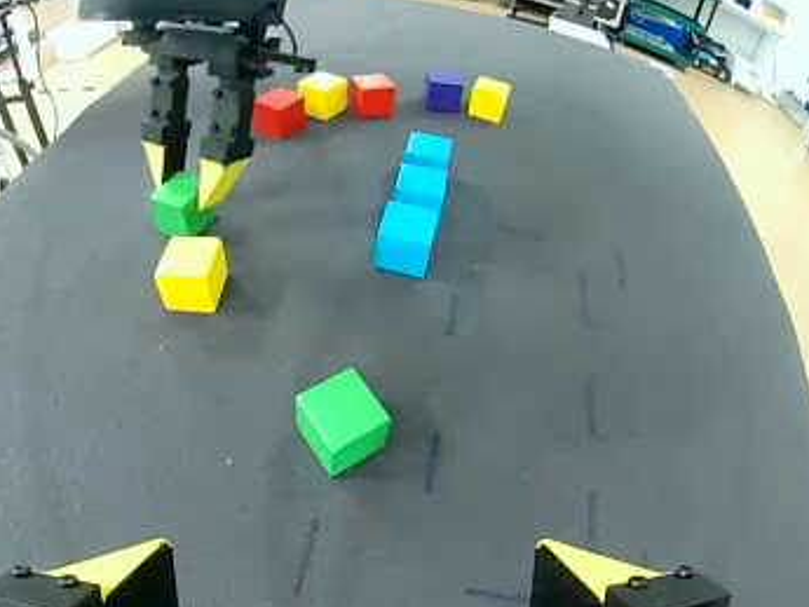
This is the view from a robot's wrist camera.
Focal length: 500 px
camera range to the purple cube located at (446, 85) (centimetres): 37.6
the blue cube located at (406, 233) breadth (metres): 0.031
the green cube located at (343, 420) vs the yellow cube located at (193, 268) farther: yellow cube
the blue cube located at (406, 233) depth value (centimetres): 26.6
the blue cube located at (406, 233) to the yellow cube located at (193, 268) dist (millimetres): 117
